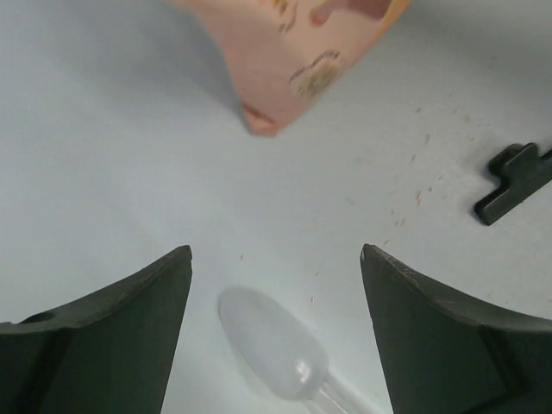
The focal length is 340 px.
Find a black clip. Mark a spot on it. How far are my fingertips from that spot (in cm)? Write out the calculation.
Where the fingertips would meet: at (276, 250), depth ≈ 14.9 cm
Black clip: at (523, 172), depth ≈ 28.9 cm
Forward = object depth - fingertip depth = 28.9 - 14.9 = 14.0 cm
Right of the fingertips ≈ 21.2 cm
Down from the fingertips ≈ -5.1 cm
Distance = sqrt(forward^2 + right^2 + down^2) = sqrt(14.0^2 + 21.2^2 + (-5.1)^2) = 25.9 cm
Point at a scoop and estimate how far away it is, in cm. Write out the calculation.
Location: (282, 353)
Opposite edges: (265, 382), (314, 338)
Span in the image = sqrt((314 - 265)^2 + (382 - 338)^2) = 66 px
Real span ≈ 6.6 cm
Depth = focal length * real span / span in the image = 340 * 6.6 / 66 = 34.0 cm
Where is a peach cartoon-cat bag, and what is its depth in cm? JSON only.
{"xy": [286, 49], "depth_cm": 23.0}
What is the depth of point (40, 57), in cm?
37.4
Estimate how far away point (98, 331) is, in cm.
7.3
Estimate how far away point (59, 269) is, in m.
0.361
